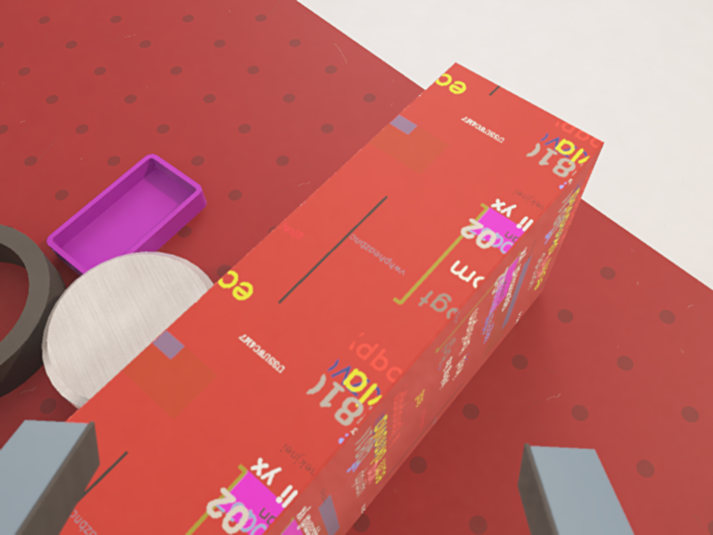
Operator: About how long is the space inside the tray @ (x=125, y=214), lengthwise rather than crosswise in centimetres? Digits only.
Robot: 7.4
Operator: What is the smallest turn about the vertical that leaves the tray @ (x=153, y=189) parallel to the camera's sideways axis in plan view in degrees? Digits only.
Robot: 51
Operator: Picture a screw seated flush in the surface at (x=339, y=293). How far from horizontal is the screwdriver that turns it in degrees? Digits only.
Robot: 90
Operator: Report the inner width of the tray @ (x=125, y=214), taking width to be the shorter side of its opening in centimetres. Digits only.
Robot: 3.9
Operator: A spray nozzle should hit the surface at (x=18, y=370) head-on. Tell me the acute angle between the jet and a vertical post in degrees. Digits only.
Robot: 90
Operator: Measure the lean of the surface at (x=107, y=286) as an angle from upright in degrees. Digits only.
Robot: 90
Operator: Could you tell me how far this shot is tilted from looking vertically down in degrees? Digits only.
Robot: 31
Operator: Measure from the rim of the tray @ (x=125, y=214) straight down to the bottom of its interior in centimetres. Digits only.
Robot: 1.0
